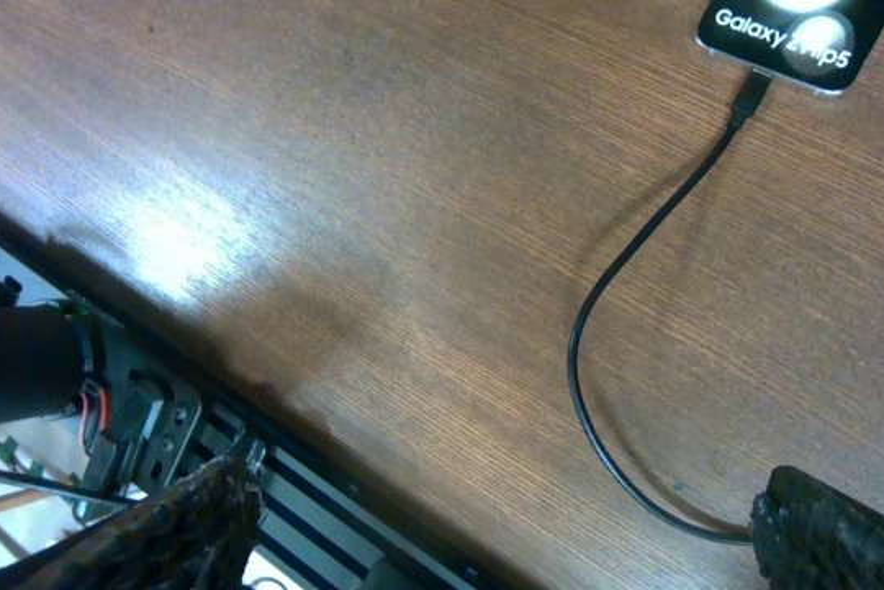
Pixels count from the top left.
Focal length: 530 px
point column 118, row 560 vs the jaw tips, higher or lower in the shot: lower
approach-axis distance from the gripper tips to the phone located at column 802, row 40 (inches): 7.4
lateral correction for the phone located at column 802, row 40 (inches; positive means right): 5.0
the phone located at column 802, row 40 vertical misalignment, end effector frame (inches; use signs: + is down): -3.0
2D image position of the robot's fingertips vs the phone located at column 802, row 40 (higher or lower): lower
